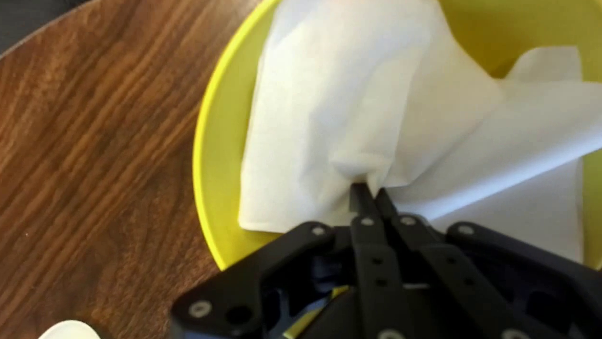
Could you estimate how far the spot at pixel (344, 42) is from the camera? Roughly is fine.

Roughly 0.15 m from the viewpoint.

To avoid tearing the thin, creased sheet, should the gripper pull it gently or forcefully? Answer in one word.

Gently

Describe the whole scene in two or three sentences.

A black gripper reaches over a round yellow container holding thin, creased white material that looks like paper or cloth. The container sits on a brown wood-grain surface. Part of a small white rounded object shows at the bottom left.

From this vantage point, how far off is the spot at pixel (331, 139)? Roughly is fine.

0.16 m or so.

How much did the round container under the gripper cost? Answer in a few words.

Can't tell its price from the photo

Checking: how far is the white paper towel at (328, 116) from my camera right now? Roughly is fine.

0.15 m.

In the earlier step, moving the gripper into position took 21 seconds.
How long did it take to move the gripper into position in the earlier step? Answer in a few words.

21 seconds

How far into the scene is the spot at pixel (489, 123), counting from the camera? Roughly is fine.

About 0.16 m.

